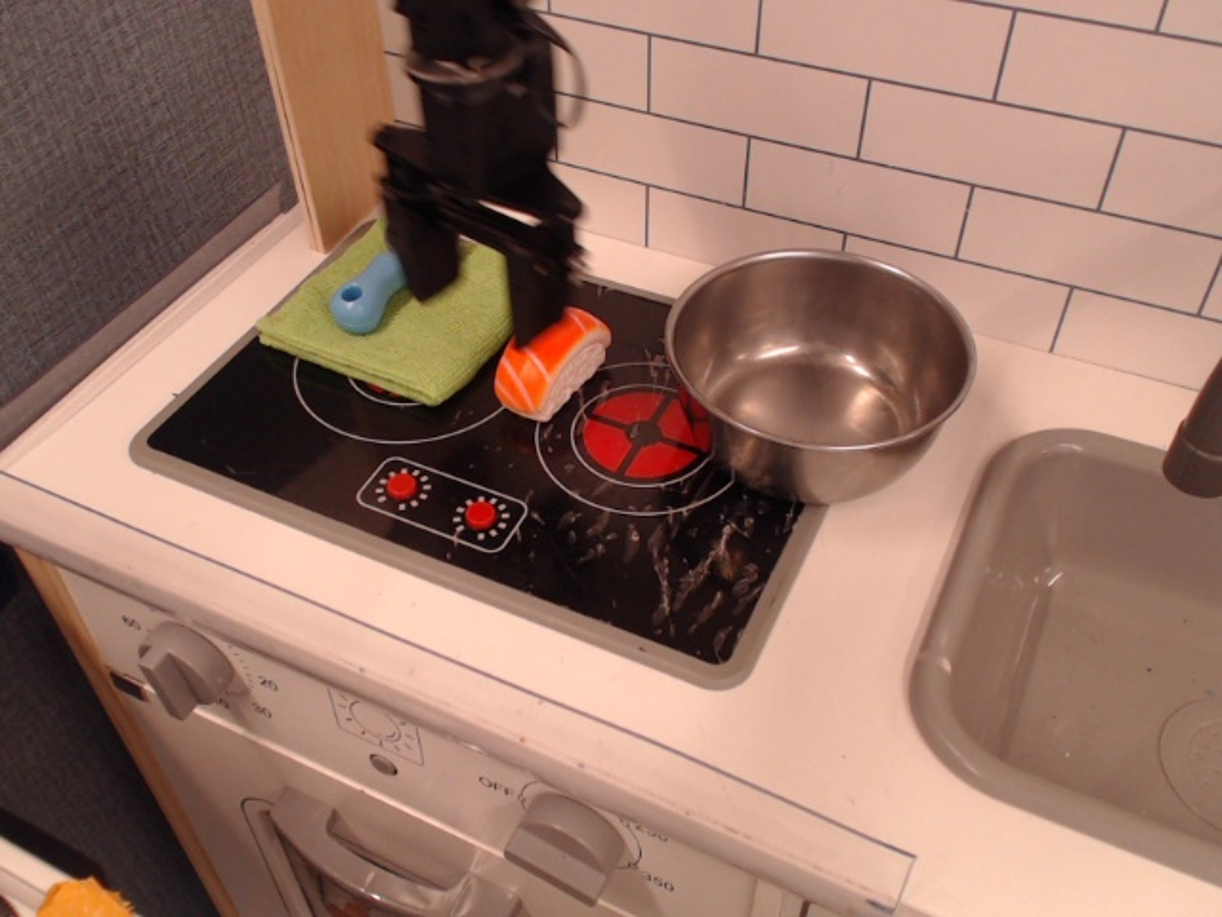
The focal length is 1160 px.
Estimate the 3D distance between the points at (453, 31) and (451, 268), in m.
0.12
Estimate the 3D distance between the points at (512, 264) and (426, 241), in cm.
6.0
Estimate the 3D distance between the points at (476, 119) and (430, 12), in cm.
3.8
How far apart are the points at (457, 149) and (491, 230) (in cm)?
3.5
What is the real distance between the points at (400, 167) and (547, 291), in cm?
7.5
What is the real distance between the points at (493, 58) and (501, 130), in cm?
2.8
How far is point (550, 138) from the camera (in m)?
0.44
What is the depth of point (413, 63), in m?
0.39
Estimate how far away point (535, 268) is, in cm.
41.9
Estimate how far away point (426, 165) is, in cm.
42.5
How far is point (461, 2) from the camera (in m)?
0.37
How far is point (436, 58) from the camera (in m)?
0.39
